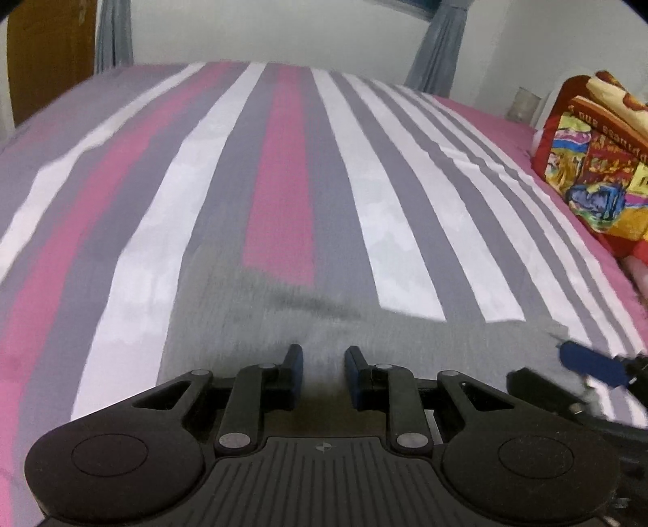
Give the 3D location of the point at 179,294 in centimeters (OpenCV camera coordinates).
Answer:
(-9.3, 0.8, 17.7)

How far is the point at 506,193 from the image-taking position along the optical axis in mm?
421

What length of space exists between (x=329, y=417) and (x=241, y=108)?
479 millimetres

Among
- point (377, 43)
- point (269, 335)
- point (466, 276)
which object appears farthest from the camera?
point (377, 43)

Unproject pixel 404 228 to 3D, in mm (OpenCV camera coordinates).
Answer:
(75, -51, 283)

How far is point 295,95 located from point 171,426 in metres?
0.627

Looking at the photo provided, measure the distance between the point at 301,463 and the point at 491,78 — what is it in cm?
214.9

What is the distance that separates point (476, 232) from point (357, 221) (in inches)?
5.88

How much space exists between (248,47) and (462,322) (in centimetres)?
172.7

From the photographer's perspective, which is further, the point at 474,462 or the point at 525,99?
the point at 525,99

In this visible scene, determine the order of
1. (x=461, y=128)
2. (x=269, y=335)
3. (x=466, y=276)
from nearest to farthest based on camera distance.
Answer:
(x=269, y=335)
(x=466, y=276)
(x=461, y=128)

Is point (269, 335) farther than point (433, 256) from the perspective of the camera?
No

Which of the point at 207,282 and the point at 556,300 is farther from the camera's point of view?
the point at 556,300

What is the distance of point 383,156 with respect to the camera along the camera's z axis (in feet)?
1.289

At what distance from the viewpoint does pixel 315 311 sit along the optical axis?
186 millimetres

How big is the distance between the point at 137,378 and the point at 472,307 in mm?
248

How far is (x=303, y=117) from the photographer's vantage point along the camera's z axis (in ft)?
1.455

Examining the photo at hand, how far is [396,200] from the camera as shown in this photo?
31.6cm

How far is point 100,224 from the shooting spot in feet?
0.665

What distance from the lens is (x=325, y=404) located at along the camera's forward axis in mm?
144

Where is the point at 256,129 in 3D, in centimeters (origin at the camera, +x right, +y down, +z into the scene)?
(-9.6, -21.2, 37.7)

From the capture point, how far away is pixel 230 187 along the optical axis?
26.9 centimetres

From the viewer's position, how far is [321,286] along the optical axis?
207mm
